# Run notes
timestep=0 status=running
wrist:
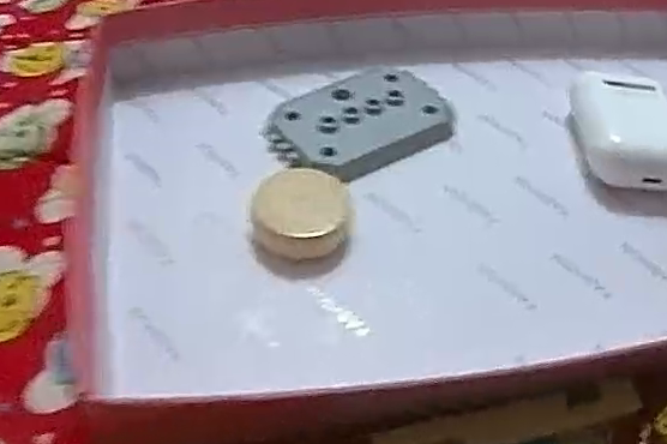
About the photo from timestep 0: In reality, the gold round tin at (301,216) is 32 mm wide.
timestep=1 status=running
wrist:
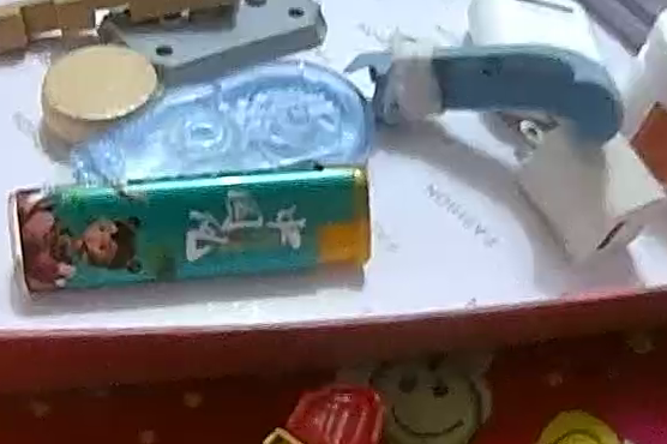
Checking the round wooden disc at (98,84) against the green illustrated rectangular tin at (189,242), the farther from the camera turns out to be the round wooden disc.
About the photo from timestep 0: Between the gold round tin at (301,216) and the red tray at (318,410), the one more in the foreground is the red tray.
